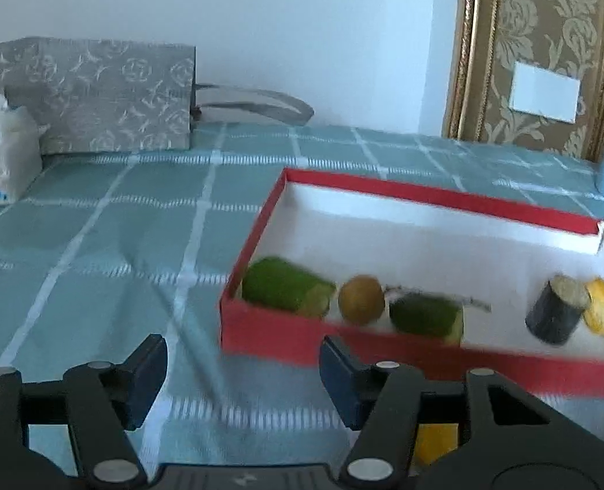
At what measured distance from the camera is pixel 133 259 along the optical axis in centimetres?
27.7

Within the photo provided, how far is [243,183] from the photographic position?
40.7 centimetres

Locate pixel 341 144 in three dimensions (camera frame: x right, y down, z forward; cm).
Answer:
(5.2, -12.9, 54.7)

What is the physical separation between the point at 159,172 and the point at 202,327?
0.757 feet

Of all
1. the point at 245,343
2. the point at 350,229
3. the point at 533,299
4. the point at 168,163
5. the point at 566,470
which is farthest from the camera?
the point at 168,163

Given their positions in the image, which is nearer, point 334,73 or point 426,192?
point 426,192

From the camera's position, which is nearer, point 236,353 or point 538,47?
point 236,353

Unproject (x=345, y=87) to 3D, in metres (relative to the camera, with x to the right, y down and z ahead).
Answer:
(0.084, -0.284, 0.751)

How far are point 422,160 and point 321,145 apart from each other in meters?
0.129

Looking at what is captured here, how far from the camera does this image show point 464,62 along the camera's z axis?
65.1cm

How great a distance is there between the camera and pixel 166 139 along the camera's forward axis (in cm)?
43.9

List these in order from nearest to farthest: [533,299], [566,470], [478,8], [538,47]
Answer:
1. [566,470]
2. [533,299]
3. [478,8]
4. [538,47]

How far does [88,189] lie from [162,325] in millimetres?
211

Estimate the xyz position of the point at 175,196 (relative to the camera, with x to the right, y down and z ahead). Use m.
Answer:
(-0.111, -0.043, 0.368)

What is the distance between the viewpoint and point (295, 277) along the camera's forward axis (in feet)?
0.738

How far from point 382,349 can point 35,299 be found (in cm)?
20.3

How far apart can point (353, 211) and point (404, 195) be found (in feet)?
0.150

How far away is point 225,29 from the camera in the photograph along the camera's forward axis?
67.3 cm

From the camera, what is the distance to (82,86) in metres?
0.408

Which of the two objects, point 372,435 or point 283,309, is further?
point 283,309

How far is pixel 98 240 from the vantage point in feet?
0.962

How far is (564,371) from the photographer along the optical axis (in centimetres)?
19.3

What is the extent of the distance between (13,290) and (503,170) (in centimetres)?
57.8
